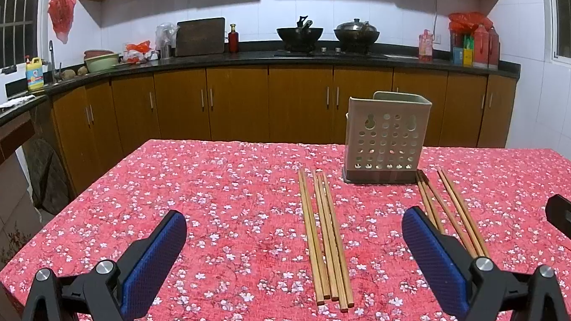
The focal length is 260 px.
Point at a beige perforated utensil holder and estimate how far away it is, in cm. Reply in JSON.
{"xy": [387, 123], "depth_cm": 38.1}
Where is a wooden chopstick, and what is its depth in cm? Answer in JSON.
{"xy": [331, 201], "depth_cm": 36.6}
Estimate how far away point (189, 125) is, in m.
1.57
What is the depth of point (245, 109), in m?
1.54
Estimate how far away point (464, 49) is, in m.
1.75
